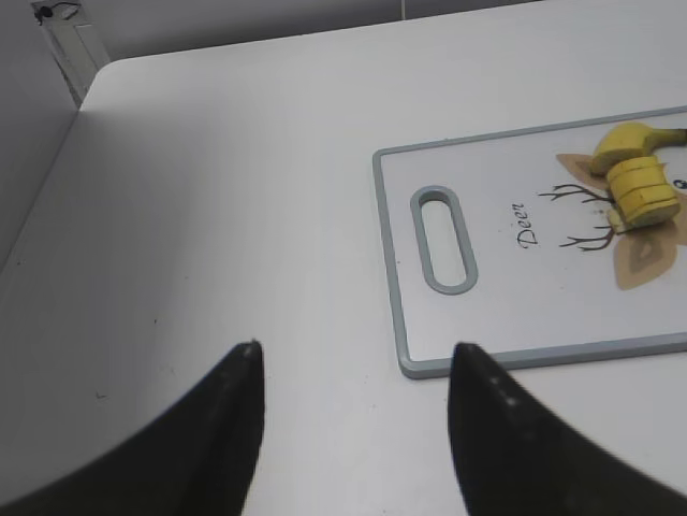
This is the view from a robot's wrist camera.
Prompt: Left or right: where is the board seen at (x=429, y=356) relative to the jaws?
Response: Looks like right.

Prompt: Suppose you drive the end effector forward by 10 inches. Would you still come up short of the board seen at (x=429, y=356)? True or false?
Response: False

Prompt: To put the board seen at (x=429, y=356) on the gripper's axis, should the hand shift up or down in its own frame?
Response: Go down.

